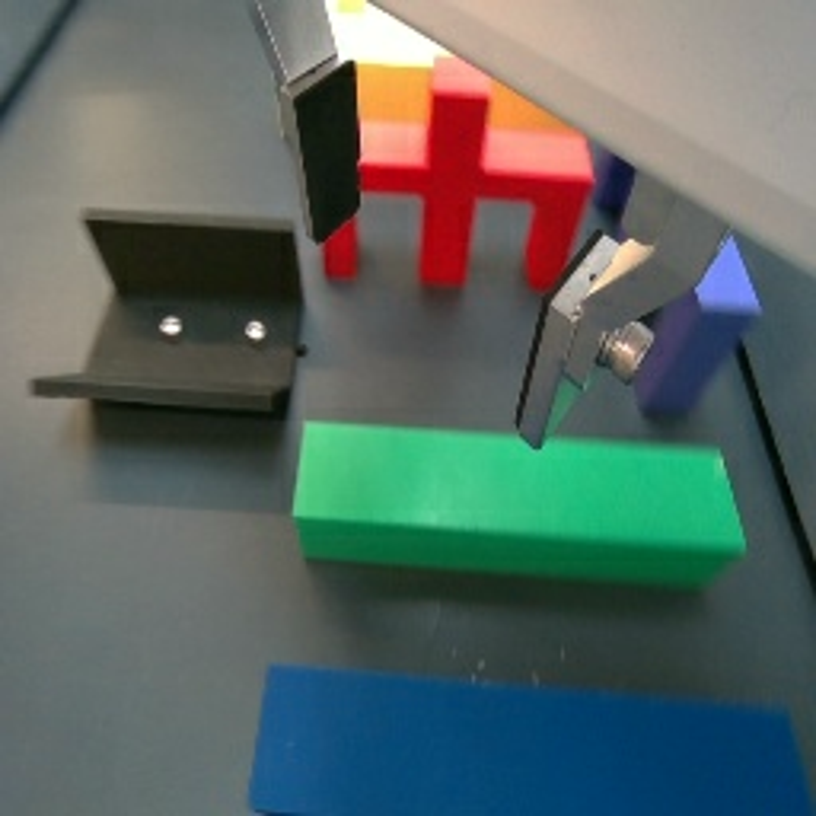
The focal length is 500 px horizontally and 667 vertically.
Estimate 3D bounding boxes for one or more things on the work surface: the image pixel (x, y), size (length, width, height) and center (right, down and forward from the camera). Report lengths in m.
1. green rectangular block: [371, 495]; [0.197, 0.040, 0.037]; [0.049, 0.037, 0.242] m
2. black metal bracket: [205, 313]; [0.120, 0.085, 0.048]; [-0.124, -0.031, 0.272] m

